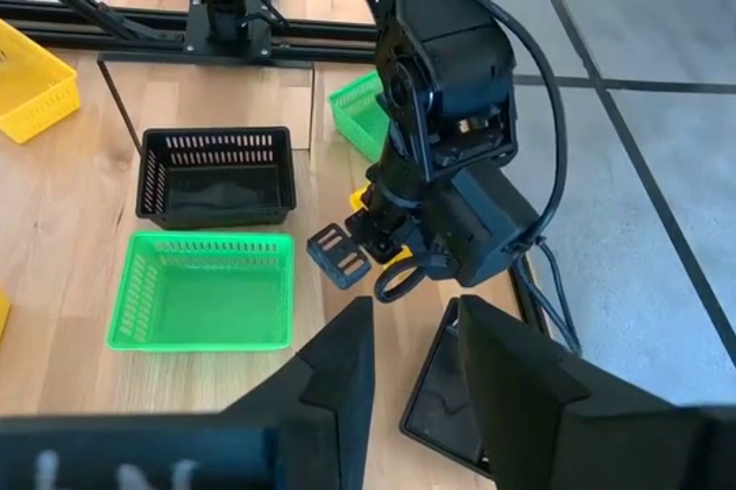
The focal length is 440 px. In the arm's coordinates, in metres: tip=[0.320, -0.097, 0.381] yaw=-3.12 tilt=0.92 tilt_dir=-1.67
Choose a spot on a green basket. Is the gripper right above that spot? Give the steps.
Green basket: at (205, 300)
Spot straight below the gripper: (325, 463)
Offset right in the image: about -0.142 m
Offset up in the image: about 0.154 m
Image right, in the arm's axes = (cos(yaw), sin(yaw)) = (cos(-3.12), sin(-3.12)) = (-1.000, -0.022)
Image up, in the arm's axes = (-sin(yaw), cos(yaw)) = (0.022, -1.000)
Move = offset right * image right + offset up * image up = -0.142 * (-1.000, -0.022) + 0.154 * (0.022, -1.000) = (0.145, -0.151) m
Target = tip + move = (0.320, -0.097) + (0.145, -0.151) = (0.465, -0.248) m
Distance to move = sqrt(0.145^2 + (-0.151)^2) = 0.209 m
Lined up (within 0.02 m)? 0.209 >= 0.02, so no
